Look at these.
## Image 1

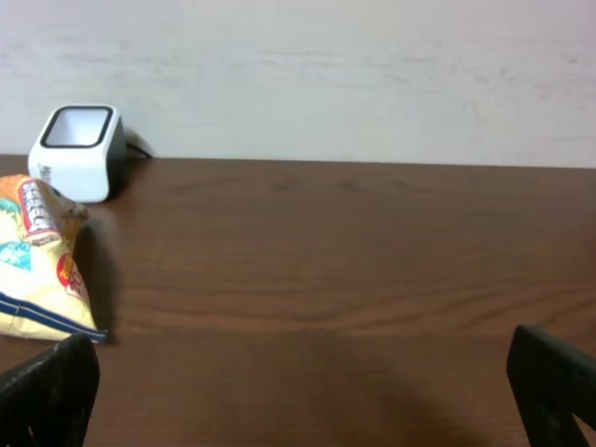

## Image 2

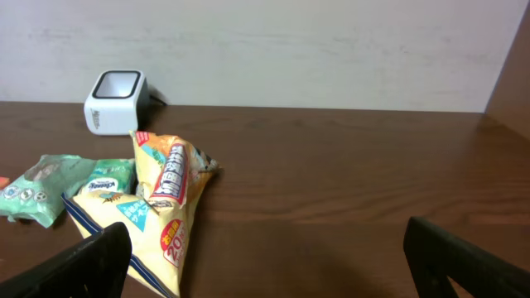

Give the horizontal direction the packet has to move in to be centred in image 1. right
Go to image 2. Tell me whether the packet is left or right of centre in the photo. left
